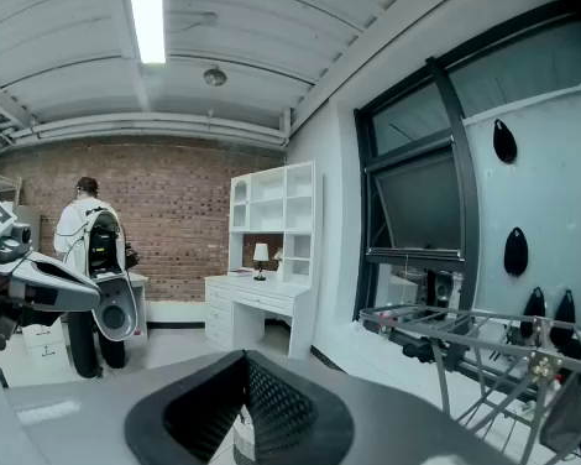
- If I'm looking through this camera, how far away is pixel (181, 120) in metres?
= 1.75
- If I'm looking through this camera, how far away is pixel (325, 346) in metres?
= 1.59
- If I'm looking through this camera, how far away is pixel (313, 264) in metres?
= 1.67
